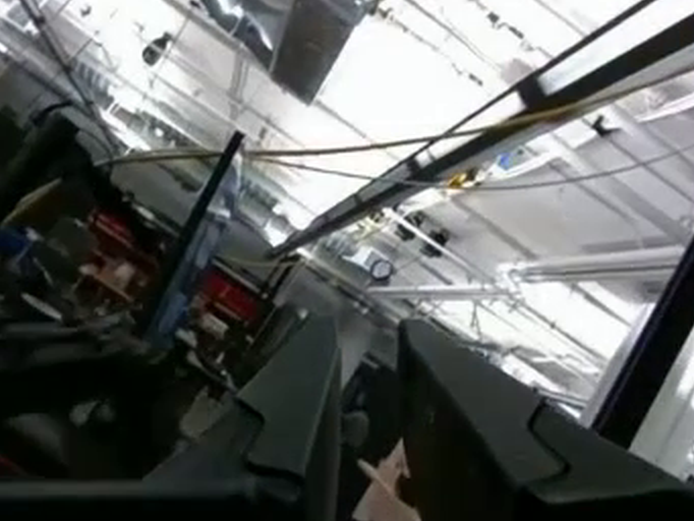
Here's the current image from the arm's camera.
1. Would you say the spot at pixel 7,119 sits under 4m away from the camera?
Nope
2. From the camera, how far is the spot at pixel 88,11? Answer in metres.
5.03m
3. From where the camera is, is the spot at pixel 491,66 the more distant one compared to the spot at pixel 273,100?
Nope
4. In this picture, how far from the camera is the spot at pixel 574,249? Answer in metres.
5.16m
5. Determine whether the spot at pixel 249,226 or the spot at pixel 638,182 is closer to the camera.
The spot at pixel 638,182
